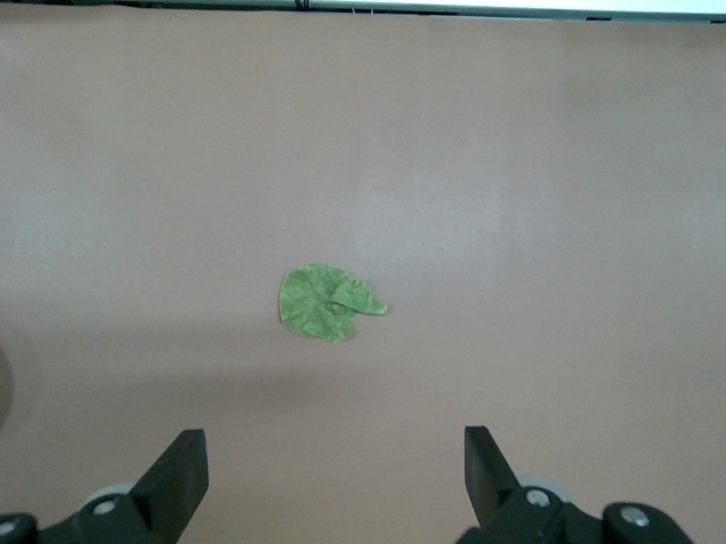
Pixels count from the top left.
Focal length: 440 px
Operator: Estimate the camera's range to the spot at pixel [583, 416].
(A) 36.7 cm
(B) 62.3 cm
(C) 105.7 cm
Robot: B
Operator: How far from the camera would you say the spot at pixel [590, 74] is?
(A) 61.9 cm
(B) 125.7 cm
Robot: A
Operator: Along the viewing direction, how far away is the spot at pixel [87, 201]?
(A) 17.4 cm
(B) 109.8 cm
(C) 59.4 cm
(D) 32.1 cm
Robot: C
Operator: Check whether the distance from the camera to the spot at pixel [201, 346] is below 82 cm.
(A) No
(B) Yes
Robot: B
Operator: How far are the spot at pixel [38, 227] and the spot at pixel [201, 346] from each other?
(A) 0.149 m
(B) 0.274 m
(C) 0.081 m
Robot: B
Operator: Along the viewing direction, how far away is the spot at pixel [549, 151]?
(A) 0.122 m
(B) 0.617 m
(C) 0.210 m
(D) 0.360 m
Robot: B
